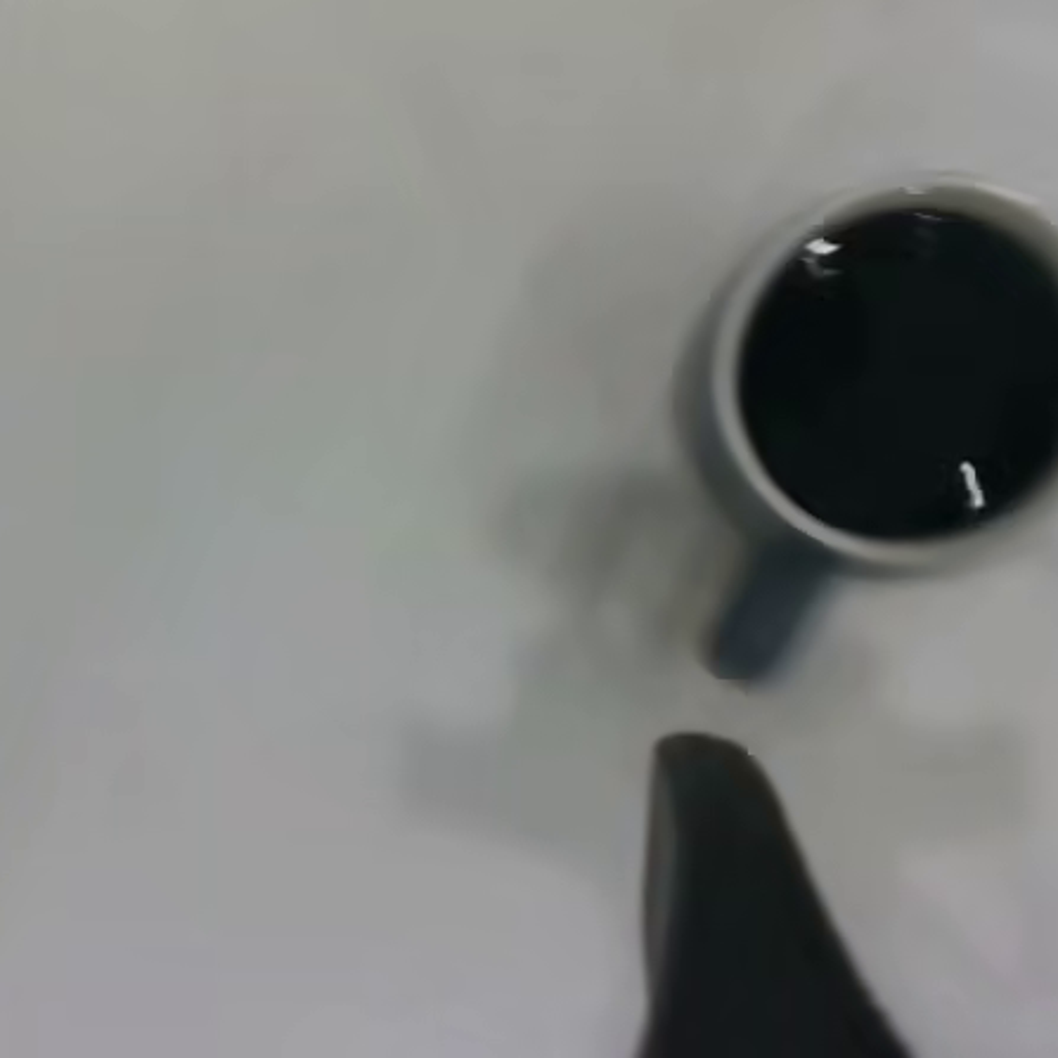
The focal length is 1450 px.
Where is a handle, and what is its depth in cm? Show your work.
Position in the image: (786, 573)
Edge pixels: (732, 594), (801, 629)
Apparent size = √((801 - 732)² + (629 - 594)²) = 77 px
Real size ≈ 2.0 cm
Distance from the camera = focal length × real size / apparent size = 1450 × 2.0 / 77 = 37.7 cm
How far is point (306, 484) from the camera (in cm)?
42.7
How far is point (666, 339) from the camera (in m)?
0.407
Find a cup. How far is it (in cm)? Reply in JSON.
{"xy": [834, 472], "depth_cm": 36.3}
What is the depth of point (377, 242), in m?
0.424
